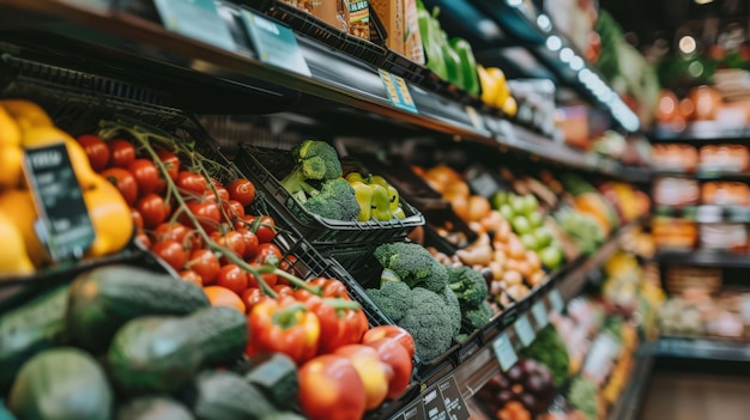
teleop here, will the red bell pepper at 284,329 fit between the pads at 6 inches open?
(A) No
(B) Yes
B
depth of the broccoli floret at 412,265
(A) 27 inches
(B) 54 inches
B
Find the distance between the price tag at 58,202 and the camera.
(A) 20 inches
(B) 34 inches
B
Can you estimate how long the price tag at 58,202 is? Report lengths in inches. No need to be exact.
4 inches
